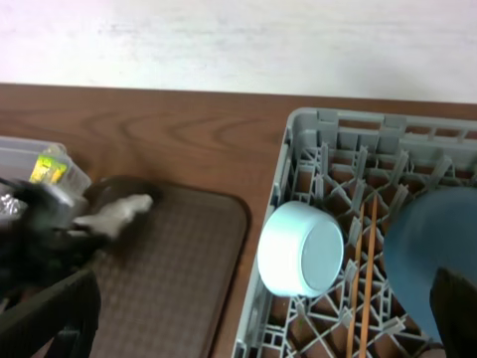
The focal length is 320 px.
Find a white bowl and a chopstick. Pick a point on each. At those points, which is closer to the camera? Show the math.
White bowl: pixel (300, 249), depth ≈ 35.2 cm
Chopstick: pixel (360, 240), depth ≈ 45.2 cm
Comparison: 35.2 < 45.2
Closer: white bowl
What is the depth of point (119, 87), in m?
0.71
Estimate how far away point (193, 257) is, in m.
0.49
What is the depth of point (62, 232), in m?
0.39
